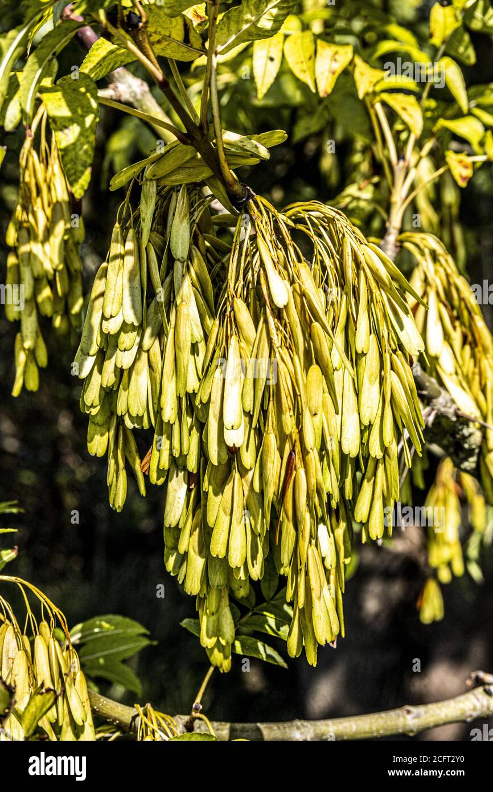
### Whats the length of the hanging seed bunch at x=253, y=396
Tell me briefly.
The longest side of the hanging seed bunch at x=253, y=396 is approximately 199 mm.

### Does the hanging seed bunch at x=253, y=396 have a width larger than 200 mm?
No.

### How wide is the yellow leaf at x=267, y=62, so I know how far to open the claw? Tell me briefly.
A gripper closing on the yellow leaf at x=267, y=62 needs an opening of about 16 mm.

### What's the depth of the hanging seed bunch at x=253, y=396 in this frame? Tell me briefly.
Along the camera's viewing axis, the hanging seed bunch at x=253, y=396 is 397 mm out.

